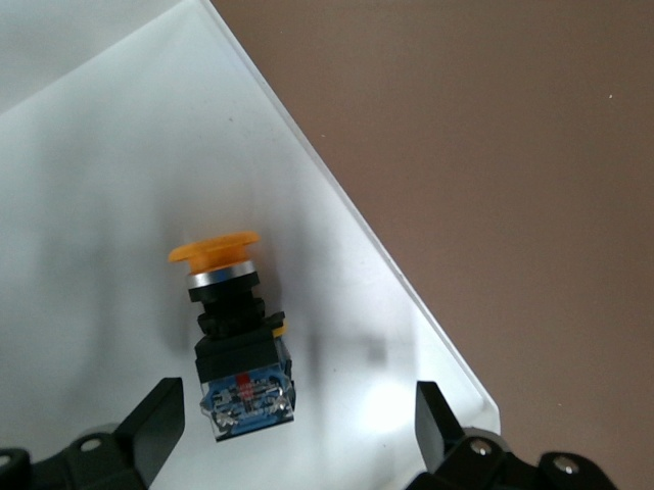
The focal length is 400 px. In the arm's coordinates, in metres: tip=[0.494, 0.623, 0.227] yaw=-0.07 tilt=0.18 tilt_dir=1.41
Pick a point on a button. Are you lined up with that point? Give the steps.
Button: pixel (233, 331)
Where the gripper would land: (305, 373)
Error right in the image ≈ -0.029 m
Error up in the image ≈ 0.025 m
Image right, in the arm's axes = (cos(yaw), sin(yaw)) = (cos(-0.07), sin(-0.07)) = (0.998, -0.070)
Image up, in the arm's axes = (-sin(yaw), cos(yaw)) = (0.070, 0.998)
Move = error right × image right + error up × image up = -0.029 × (0.998, -0.070) + 0.025 × (0.070, 0.998) = (-0.027, 0.027) m
New position = tip + move = (0.494, 0.623) + (-0.027, 0.027) = (0.467, 0.650) m
Distance to move = √((-0.027)² + 0.027²) = 0.038 m
Lined up (within 0.02 m)? 0.038 ≥ 0.02, so no
